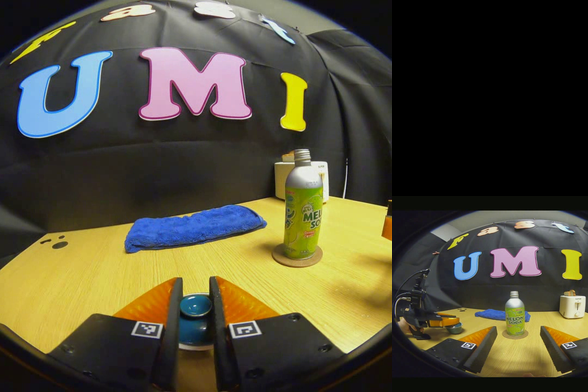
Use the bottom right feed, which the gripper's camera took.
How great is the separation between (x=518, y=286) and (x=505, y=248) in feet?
1.200

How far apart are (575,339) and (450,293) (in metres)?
0.918

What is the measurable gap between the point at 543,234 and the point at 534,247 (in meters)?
0.186

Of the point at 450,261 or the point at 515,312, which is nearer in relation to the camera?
the point at 515,312

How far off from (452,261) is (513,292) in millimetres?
805

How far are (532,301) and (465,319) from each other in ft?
1.640

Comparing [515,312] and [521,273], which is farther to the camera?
[521,273]

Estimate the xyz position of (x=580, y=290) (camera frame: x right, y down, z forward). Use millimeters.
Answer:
(657, -41, 379)

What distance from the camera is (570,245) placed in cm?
35.2

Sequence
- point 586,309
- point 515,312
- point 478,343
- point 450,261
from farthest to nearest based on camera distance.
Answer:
1. point 450,261
2. point 586,309
3. point 515,312
4. point 478,343

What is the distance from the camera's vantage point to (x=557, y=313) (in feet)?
1.556

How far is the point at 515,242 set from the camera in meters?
0.565

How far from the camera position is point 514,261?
0.589m

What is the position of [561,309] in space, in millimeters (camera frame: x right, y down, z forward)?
(482, 127, 441)

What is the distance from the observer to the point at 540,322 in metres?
0.381

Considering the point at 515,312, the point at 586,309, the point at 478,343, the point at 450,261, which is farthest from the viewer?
the point at 450,261

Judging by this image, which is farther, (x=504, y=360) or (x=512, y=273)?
(x=512, y=273)

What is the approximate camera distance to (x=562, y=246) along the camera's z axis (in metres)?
0.391

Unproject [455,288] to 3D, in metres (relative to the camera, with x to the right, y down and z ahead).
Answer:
(-0.353, -0.065, 0.818)

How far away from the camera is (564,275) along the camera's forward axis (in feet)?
1.412

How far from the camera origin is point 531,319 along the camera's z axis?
1.463 ft

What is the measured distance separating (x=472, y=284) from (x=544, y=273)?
60.5cm

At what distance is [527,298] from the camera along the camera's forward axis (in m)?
0.604
